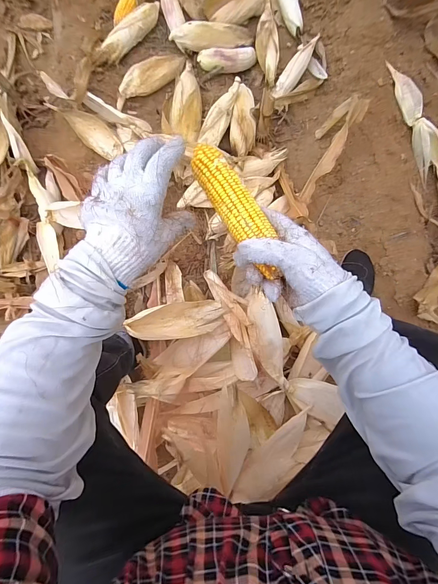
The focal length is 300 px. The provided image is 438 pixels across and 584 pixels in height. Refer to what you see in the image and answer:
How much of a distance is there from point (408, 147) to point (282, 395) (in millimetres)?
782

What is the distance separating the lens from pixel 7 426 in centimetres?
25.4

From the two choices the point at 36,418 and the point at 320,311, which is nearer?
the point at 36,418

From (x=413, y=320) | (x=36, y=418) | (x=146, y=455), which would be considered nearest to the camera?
(x=36, y=418)

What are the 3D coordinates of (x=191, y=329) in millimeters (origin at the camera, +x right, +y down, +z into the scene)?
(-69, 92, 757)

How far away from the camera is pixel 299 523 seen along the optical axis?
0.290m

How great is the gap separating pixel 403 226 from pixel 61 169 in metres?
0.914

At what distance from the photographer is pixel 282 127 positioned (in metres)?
0.889

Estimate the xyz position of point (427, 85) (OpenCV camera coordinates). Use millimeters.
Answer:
(643, -638, 900)

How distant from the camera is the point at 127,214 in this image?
0.995ft

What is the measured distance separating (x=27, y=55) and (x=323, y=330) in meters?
1.147

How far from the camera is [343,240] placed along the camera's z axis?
0.851 meters

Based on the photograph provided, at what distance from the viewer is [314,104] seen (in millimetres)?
897

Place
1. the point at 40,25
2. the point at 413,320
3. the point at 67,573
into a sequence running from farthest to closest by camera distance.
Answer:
the point at 40,25
the point at 413,320
the point at 67,573

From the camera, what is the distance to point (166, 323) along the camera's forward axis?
2.511 ft

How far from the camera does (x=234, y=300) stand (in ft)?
2.463

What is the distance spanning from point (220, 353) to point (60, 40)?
101.8 centimetres

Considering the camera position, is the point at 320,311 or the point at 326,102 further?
the point at 326,102

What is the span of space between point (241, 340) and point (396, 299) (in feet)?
1.450

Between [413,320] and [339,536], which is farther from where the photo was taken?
[413,320]

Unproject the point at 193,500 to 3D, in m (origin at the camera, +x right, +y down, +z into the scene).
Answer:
(-0.033, 0.272, 0.404)

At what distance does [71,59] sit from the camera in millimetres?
849

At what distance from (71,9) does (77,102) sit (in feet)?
1.163
